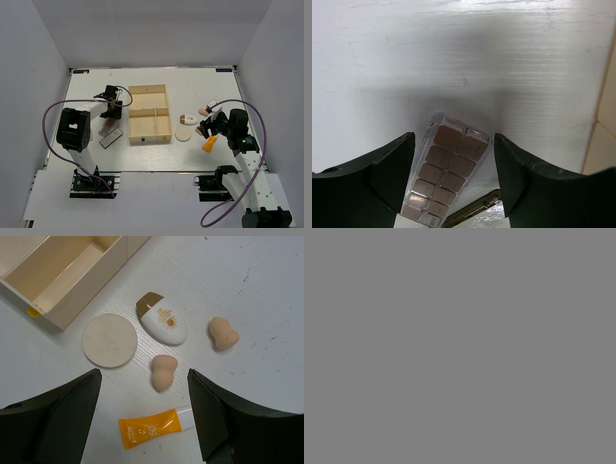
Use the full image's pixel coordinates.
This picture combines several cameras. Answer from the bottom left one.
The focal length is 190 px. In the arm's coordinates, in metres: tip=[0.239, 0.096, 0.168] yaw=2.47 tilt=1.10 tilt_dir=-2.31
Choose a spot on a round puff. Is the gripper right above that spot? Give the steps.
Round puff: at (109, 340)
Where the gripper would land: (136, 382)
Offset right in the image ≈ -0.044 m
Offset up in the image ≈ 0.066 m
Image right, in the arm's axes = (cos(yaw), sin(yaw)) = (cos(2.47), sin(2.47)) = (-0.783, 0.622)
Image up, in the arm's axes = (-sin(yaw), cos(yaw)) = (-0.622, -0.783)
Move = offset right · image right + offset up · image up = -0.044 · (-0.783, 0.622) + 0.066 · (-0.622, -0.783) = (-0.007, -0.079) m
Target = tip + move = (0.239, 0.096) + (-0.007, -0.079) = (0.232, 0.017) m
Length of the move = √((-0.007)² + (-0.079)²) = 0.079 m
Lined up (within 0.02 m)? 0.079 ≥ 0.02, so no
